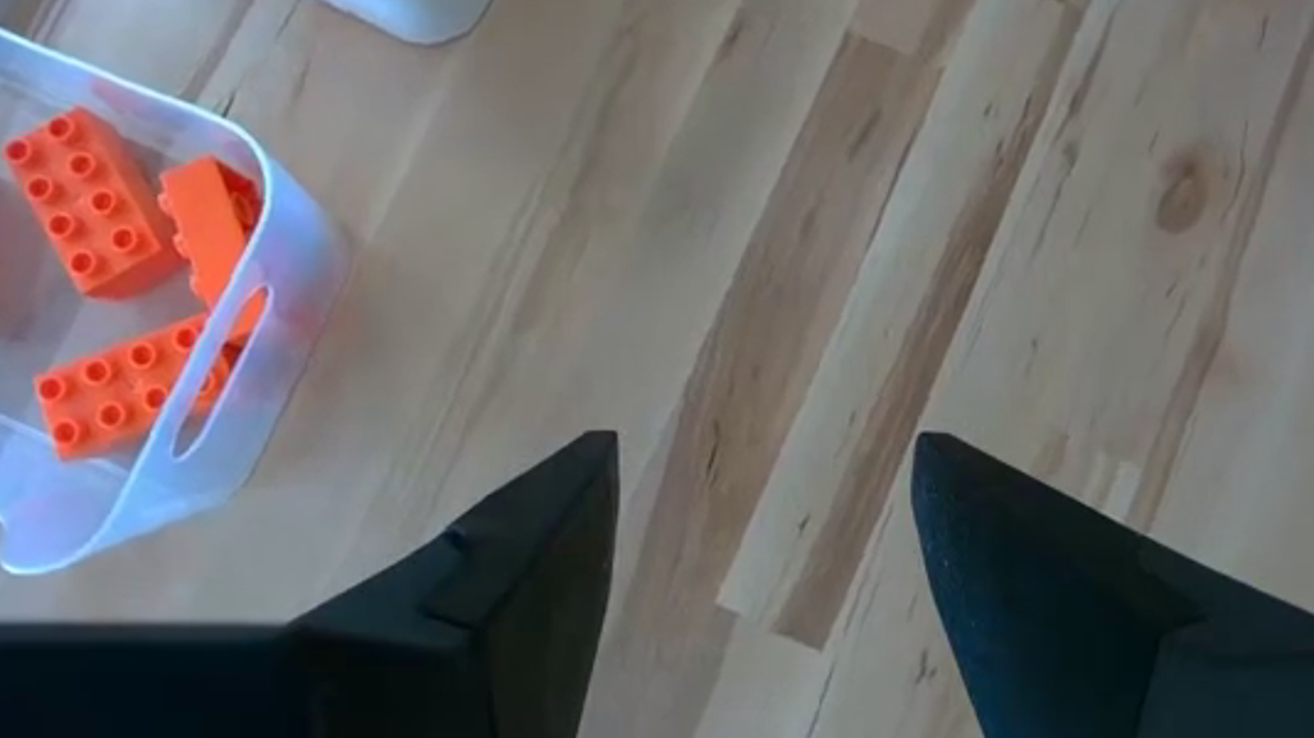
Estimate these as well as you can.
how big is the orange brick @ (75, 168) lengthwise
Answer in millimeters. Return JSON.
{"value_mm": 66}
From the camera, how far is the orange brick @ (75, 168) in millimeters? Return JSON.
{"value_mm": 277}
